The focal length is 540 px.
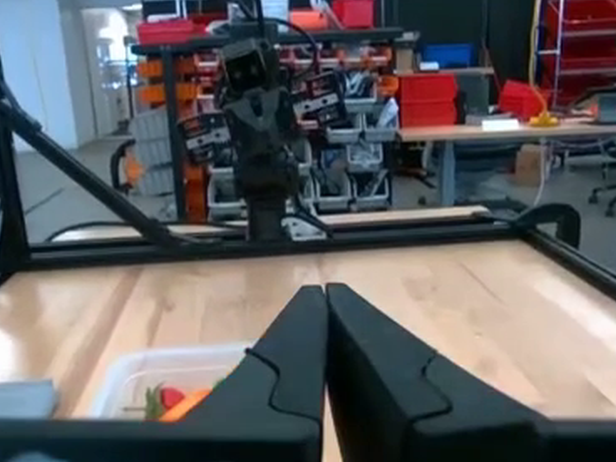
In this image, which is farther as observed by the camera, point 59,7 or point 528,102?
point 59,7

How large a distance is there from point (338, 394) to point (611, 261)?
2778 mm

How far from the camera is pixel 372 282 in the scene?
641 millimetres

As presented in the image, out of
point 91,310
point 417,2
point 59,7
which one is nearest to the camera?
point 91,310

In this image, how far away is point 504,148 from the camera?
3.108 meters

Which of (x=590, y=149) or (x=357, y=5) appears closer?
(x=357, y=5)

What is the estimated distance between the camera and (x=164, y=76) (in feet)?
7.405

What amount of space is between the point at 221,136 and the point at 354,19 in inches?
62.47

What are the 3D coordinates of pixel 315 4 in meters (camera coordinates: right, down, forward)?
(0.027, -0.896, 2.128)

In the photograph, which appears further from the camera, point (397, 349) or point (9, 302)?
point (9, 302)

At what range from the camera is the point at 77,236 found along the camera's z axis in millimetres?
797

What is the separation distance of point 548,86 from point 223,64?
11.220 ft

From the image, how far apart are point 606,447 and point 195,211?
2.431 metres

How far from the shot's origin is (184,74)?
7.356 ft

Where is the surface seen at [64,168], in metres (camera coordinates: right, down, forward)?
(-0.313, -0.081, 0.677)

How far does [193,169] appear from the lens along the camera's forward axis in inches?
93.25

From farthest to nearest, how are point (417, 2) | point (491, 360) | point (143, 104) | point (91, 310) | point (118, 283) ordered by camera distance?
point (417, 2), point (143, 104), point (118, 283), point (91, 310), point (491, 360)

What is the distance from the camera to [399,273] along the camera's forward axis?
2.163 feet

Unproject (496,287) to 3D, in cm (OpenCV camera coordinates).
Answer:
(20.4, 6.0, 61.4)

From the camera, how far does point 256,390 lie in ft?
0.210

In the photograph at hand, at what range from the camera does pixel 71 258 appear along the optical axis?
2.330ft

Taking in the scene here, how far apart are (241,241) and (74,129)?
4454 mm

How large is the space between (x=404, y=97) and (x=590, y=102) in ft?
2.467
